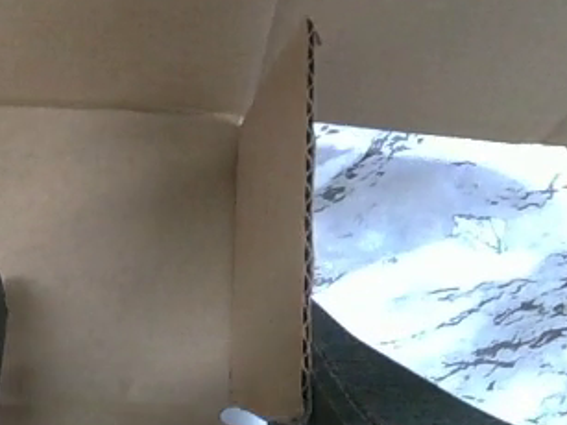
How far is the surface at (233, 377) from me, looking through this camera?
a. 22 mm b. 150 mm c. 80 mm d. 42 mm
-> b
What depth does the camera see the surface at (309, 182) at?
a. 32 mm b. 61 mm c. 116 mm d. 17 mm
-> c
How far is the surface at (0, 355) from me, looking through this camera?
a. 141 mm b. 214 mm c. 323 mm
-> a
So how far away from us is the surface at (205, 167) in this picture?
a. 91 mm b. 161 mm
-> b
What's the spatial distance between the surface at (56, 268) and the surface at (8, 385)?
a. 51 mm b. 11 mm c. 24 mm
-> c
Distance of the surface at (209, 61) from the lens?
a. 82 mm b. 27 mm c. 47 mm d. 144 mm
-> d
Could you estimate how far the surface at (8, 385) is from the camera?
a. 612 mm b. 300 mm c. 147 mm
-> c
